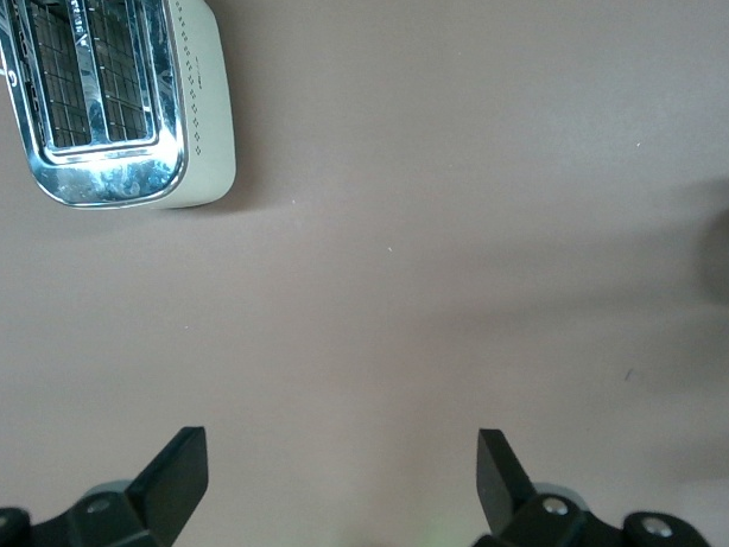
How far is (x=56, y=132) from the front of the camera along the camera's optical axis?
16.88 inches

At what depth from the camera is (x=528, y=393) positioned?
2.055 ft

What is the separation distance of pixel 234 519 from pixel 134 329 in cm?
31.1

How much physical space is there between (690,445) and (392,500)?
1.404 ft

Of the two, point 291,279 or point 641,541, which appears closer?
point 641,541

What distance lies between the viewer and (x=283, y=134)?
1.923ft

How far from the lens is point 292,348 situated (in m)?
0.625

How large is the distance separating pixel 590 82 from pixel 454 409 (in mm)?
460

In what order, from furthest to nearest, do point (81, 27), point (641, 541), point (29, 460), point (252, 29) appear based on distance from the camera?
point (29, 460), point (252, 29), point (81, 27), point (641, 541)

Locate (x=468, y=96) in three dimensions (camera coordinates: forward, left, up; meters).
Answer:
(0.575, -0.130, 0.221)

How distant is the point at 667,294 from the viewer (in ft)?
1.979

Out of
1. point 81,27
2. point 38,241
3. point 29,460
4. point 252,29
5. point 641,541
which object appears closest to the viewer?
point 641,541

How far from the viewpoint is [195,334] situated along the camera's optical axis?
24.62 inches

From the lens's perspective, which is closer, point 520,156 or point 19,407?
point 520,156

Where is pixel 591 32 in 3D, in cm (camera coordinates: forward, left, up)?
(56.1, -27.9, 29.5)

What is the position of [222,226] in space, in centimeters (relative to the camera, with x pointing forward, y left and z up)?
(60.4, 18.5, 6.2)

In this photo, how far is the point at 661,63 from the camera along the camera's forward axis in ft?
1.851

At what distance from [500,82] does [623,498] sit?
60.3 cm

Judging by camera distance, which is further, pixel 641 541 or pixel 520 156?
pixel 520 156

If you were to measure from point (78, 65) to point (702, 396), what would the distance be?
2.733 ft

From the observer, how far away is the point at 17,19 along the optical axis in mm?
414

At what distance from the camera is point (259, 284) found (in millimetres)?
614

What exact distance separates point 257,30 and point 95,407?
552mm
